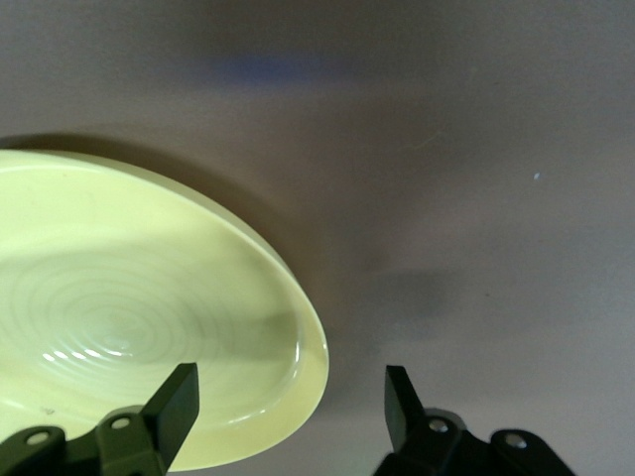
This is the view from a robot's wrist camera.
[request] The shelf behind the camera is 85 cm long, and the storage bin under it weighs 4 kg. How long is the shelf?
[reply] It is 85 cm long.
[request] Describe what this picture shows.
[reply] A shiny pale yellow-green dish sits on a plain grey surface, with two black gripper fingers at the bottom of the view.
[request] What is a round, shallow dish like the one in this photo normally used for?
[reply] It is normally used for holding or serving food.
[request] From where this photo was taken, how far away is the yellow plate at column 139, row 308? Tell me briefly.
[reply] Somewhere near 16.0 cm.
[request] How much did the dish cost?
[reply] The photo can't tell me that.
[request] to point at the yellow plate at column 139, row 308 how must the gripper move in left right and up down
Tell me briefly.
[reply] It needs 6.5 cm to the left and 3.1 cm up.
